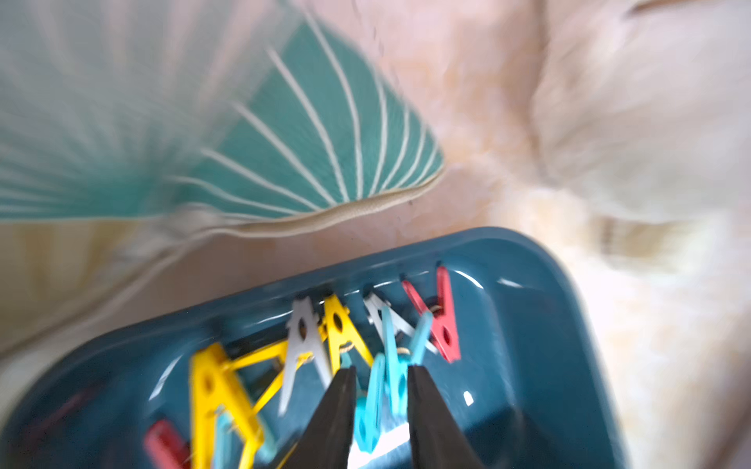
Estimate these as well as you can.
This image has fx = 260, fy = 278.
measured fingertip distance to the light blue clothespin seen at (397, 362) (meters) ... 0.06
fingertip approach offset of the yellow clothespin seen at (342, 333) (meters) ... 0.06
the red clothespin seen at (444, 333) left-right offset from the fingertips (meters) ... right by 0.04
